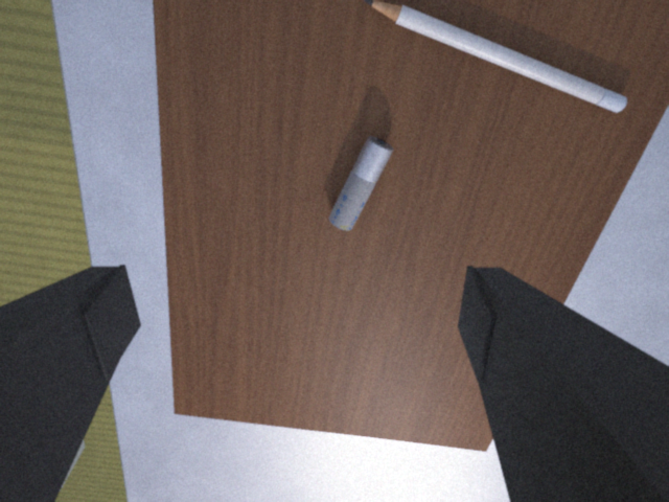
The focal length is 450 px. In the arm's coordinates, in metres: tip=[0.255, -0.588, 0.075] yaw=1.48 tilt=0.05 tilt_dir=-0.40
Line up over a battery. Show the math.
Battery: pixel (361, 182)
Going straight down, the gripper lands at: (325, 120)
Offset right in the picture ≈ 0.019 m
Offset up in the picture ≈ -0.027 m
Picture right, in the arm's axes = (cos(yaw), sin(yaw)) = (cos(1.48), sin(1.48)) = (0.091, 0.996)
Picture up, in the arm's axes = (-sin(yaw), cos(yaw)) = (-0.996, 0.091)
Move = offset right · picture right + offset up · picture up = 0.019 · (0.091, 0.996) + (-0.027) · (-0.996, 0.091) = (0.029, 0.016) m
Goal = tip + move = (0.255, -0.588) + (0.029, 0.016) = (0.284, -0.572) m
Length of the move = √(0.029² + 0.016²) = 0.033 m
Already lined up (within 0.02 m)? 0.033 ≥ 0.02, so no
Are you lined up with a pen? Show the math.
Pen: pixel (501, 55)
Going straight down, the gripper lands at: (325, 120)
Offset right in the picture ≈ 0.080 m
Offset up in the picture ≈ 0.031 m
Picture right, in the arm's axes = (cos(yaw), sin(yaw)) = (cos(1.48), sin(1.48)) = (0.091, 0.996)
Picture up, in the arm's axes = (-sin(yaw), cos(yaw)) = (-0.996, 0.091)
Move = offset right · picture right + offset up · picture up = 0.080 · (0.091, 0.996) + 0.031 · (-0.996, 0.091) = (-0.024, 0.083) m
Goal = tip + move = (0.255, -0.588) + (-0.024, 0.083) = (0.231, -0.505) m
Length of the move = √((-0.024)² + 0.083²) = 0.086 m
Lined up (within 0.02 m)? 0.086 ≥ 0.02, so no
